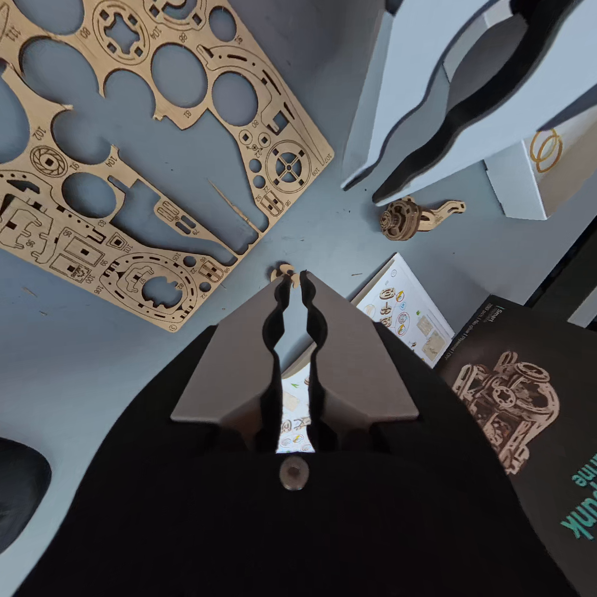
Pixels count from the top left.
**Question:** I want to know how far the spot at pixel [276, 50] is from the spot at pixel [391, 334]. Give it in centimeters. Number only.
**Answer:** 16.4

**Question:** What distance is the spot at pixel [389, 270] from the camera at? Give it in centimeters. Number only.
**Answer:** 21.5

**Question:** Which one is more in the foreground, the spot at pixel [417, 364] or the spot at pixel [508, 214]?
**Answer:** spot at pixel [417, 364]

